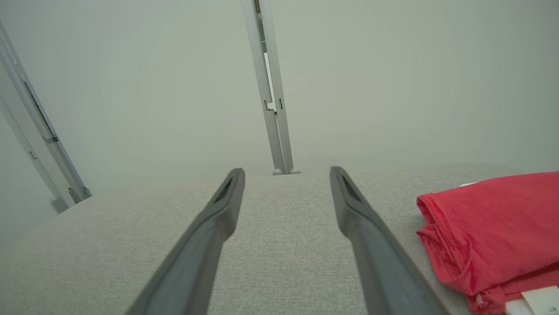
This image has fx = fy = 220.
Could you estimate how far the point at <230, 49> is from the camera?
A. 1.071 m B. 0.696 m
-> B.
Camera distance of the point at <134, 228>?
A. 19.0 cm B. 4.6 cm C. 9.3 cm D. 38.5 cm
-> D.
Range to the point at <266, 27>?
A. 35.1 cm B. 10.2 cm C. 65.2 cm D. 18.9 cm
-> C.
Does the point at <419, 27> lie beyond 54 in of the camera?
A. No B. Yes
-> A.
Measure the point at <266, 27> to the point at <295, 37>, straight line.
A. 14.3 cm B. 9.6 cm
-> B.
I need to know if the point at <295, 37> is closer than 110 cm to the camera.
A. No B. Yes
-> B.
